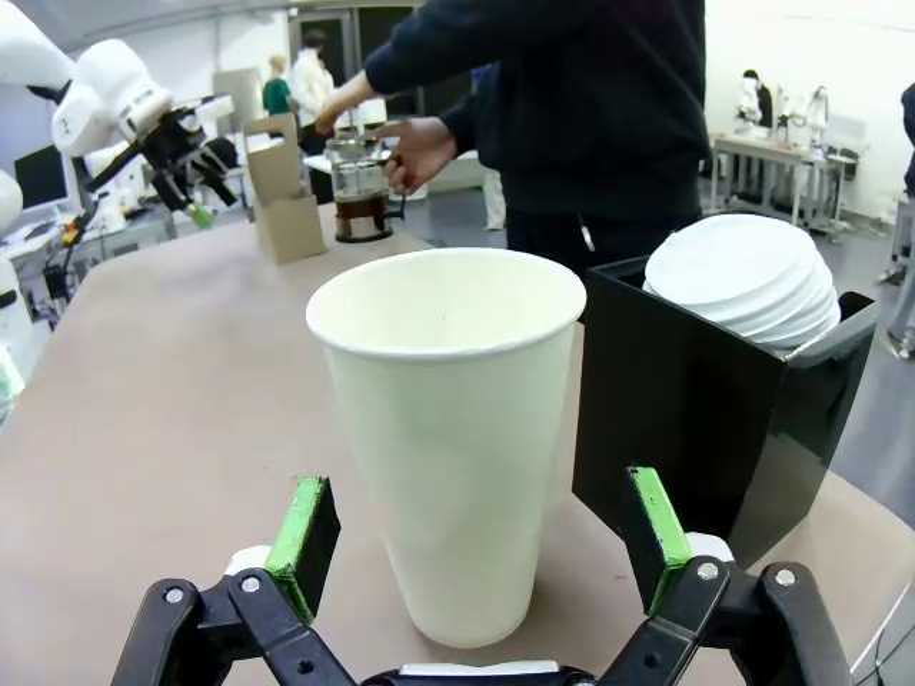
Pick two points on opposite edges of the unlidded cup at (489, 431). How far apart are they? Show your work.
Physical size: about 13.8 cm
Opposite edges: (426, 250), (536, 567)
Size in the image = sqrt((536 - 426)^2 + (567 - 250)^2) = 336 px
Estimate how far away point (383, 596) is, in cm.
24.6
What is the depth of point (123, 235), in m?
1.932
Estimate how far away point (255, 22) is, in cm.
515.2
